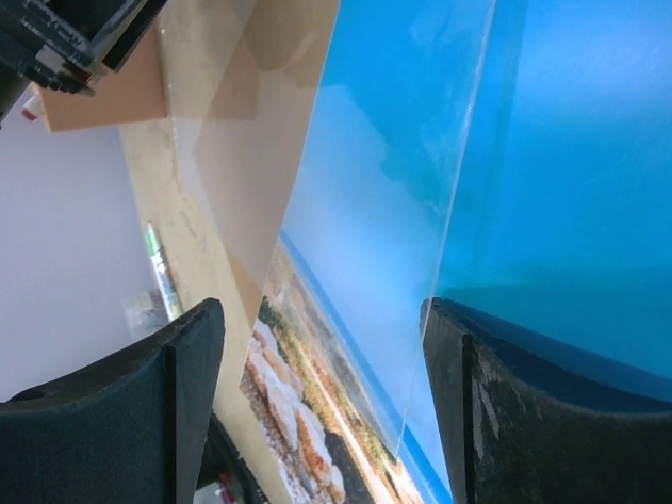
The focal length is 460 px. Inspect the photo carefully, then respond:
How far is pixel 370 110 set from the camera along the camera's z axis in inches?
5.94

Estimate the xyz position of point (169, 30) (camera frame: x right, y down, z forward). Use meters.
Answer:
(-0.115, -0.153, 0.318)

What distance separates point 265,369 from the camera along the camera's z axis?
317 mm

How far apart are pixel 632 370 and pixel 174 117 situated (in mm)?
355

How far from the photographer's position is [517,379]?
0.266 feet

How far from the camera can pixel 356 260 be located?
0.182 meters

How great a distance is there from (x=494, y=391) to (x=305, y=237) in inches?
5.49

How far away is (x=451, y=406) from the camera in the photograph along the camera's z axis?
0.378ft

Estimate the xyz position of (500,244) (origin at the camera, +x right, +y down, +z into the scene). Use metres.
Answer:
(0.042, -0.002, 0.120)

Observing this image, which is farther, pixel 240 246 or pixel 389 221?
pixel 240 246

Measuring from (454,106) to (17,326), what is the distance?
75.9 centimetres

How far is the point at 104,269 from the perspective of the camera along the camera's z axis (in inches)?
27.90

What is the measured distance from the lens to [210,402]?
129 millimetres

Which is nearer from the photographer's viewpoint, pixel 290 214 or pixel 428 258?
pixel 428 258

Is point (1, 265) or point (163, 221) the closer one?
point (163, 221)

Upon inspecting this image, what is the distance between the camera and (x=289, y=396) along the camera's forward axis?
291 mm

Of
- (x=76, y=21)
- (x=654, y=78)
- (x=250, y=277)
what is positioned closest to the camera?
(x=654, y=78)

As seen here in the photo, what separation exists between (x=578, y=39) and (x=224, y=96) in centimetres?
20.4

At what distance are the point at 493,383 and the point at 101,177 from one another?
0.699m

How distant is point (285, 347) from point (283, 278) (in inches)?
1.95

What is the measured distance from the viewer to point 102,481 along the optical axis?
6.7cm

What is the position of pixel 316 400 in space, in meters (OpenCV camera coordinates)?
(-0.011, 0.081, 0.252)

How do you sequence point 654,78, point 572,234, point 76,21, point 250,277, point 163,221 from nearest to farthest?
point 654,78 < point 572,234 < point 76,21 < point 250,277 < point 163,221
